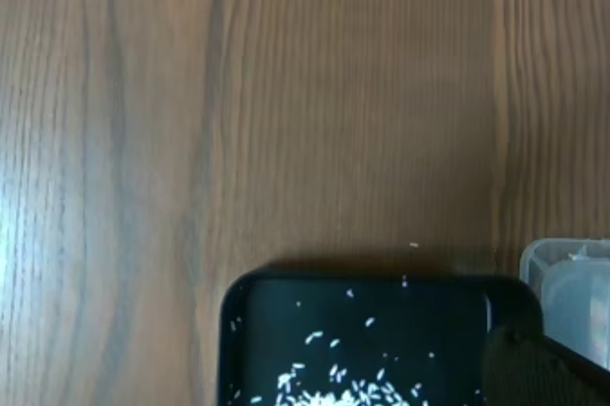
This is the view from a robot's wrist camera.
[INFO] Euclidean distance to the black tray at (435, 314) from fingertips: 12.3 in
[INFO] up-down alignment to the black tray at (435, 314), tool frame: down: 7.2 in
